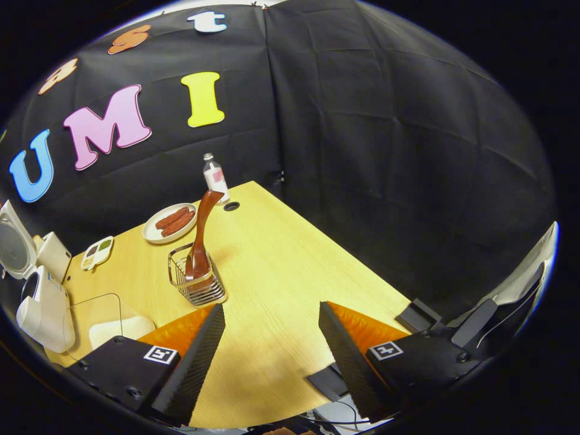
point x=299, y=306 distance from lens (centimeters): 31.0
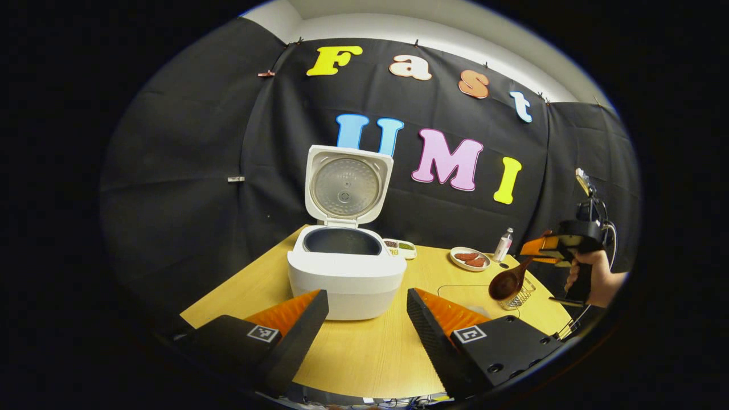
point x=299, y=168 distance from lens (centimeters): 80.8
